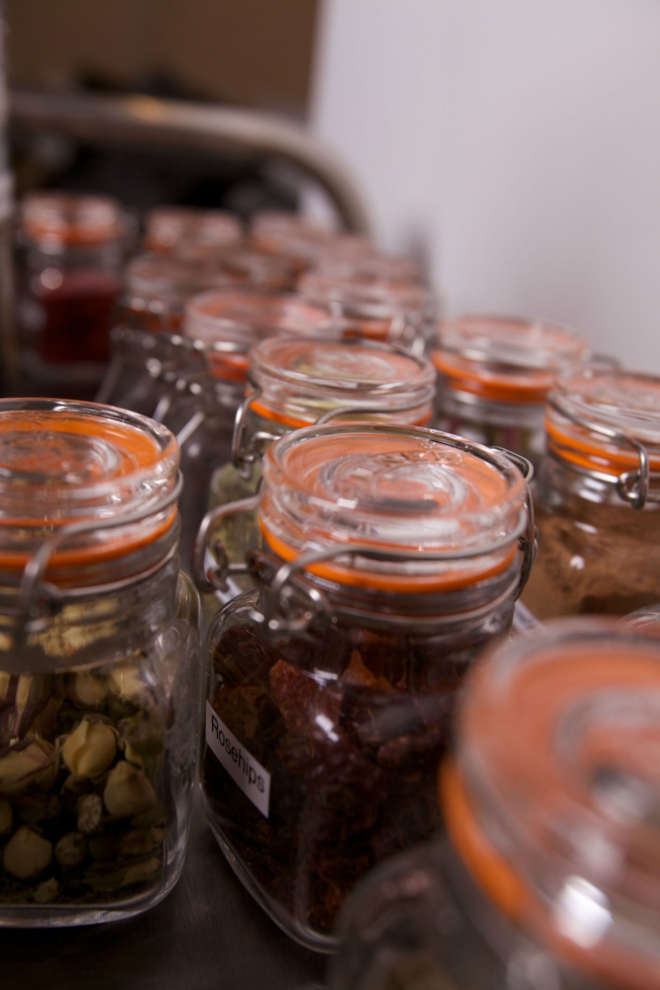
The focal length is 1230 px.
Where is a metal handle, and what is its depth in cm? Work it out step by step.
Location: (190, 135)
Edge pixels: (12, 93), (353, 179)
Apparent size = sqrt((353 - 12)^2 + (179 - 93)^2) = 352 px
Real size: about 21.1 cm
Distance = focal length * real size / apparent size = 1230 * 21.1 / 352 = 73.7 cm
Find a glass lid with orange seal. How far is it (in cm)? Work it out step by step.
Location: (398, 512)
Edge pixels: (265, 488), (533, 538)
Apparent size = sqrt((533 - 265)^2 + (538 - 488)^2) = 273 px
Real size: about 5.9 cm
Distance = focal length * real size / apparent size = 1230 * 5.9 / 273 = 26.6 cm
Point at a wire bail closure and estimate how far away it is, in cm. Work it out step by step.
Location: (294, 569)
Edge pixels: (196, 581), (531, 519)
Apparent size = sqrt((531 - 196)^2 + (581 - 519)^2) = 341 px
Real size: about 7.5 cm
Distance = focal length * real size / apparent size = 1230 * 7.5 / 341 = 27.1 cm
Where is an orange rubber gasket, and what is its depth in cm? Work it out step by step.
Location: (384, 579)
Edge pixels: (273, 551), (505, 569)
Apparent size = sqrt((505 - 273)^2 + (569 - 551)^2) = 233 px
Real size: about 4.8 cm
Distance = focal length * real size / apparent size = 1230 * 4.8 / 233 = 25.3 cm
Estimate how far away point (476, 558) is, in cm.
25.7
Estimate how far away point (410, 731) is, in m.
0.260
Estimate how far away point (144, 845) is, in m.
0.281
